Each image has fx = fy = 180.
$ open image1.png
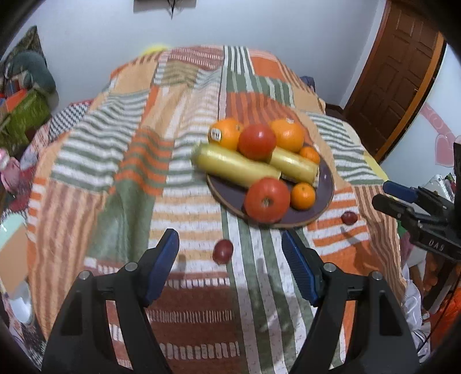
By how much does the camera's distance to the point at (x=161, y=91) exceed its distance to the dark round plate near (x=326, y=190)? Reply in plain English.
The point at (x=161, y=91) sits 11.9cm further back.
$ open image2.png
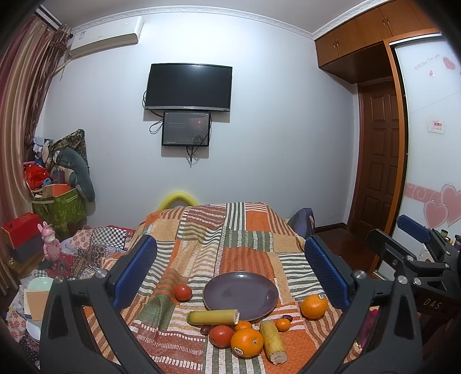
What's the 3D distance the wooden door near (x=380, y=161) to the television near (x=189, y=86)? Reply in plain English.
Approximately 215.7cm.
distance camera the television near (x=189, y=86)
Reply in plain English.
I'd say 127.4cm.
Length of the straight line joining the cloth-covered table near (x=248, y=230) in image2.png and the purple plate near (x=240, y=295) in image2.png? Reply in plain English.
Straight line: 36.2cm.
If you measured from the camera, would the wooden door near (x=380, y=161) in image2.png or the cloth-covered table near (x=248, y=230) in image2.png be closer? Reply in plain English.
That's the cloth-covered table.
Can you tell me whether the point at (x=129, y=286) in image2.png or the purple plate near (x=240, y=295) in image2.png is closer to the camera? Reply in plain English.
The point at (x=129, y=286) in image2.png, by the look of it.
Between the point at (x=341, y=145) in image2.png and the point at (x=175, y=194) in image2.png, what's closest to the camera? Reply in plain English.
It's the point at (x=175, y=194) in image2.png.
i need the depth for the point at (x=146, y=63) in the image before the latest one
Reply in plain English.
Around 36.9cm.
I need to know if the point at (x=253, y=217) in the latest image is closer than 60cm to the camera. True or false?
false
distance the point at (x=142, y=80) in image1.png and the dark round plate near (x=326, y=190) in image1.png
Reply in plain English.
Estimated: 47.8cm.
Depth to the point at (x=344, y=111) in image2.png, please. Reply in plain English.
174.4cm or so.
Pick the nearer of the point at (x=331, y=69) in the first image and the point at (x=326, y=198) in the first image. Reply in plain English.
The closer one is the point at (x=326, y=198) in the first image.
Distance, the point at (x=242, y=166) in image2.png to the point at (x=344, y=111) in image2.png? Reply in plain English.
Just about 153.2cm.
